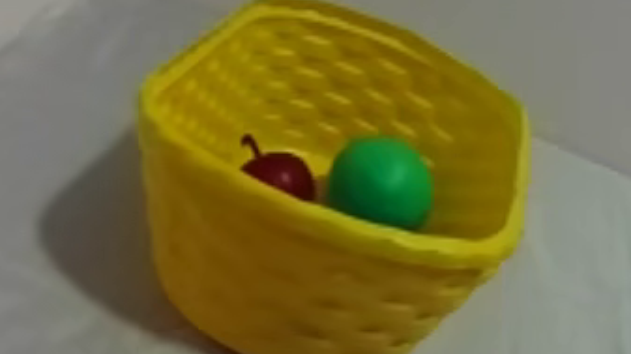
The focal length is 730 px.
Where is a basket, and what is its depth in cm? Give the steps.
Position in the image: (313, 287)
Opposite edges: (139, 119), (499, 263)
Size in the image = sqrt((499 - 139)**2 + (263 - 119)**2) = 388 px
Actual size ~ 17.8 cm
Depth = focal length * actual size / size in the image = 730 * 17.8 / 388 = 33.5 cm
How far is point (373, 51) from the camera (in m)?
0.495
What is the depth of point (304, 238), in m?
0.309
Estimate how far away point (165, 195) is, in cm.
32.5
